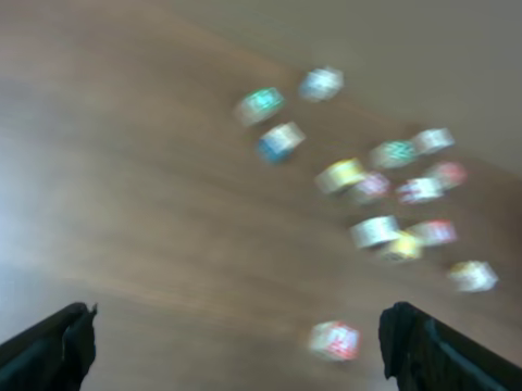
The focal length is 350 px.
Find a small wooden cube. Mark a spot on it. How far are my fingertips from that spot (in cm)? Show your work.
Where the fingertips would meet: pixel (239, 321), depth ≈ 9.5 cm
Small wooden cube: pixel (334, 340), depth ≈ 38.9 cm
Ahead = object depth - fingertip depth = 38.9 - 9.5 = 29.4 cm
Right of the fingertips ≈ 10.2 cm
Down from the fingertips ≈ 12.6 cm
Distance = sqrt(ahead^2 + right^2 + down^2) = sqrt(29.4^2 + 10.2^2 + 12.6^2) = 33.6 cm
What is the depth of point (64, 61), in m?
0.408
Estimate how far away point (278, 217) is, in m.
0.431
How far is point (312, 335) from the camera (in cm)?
38.8
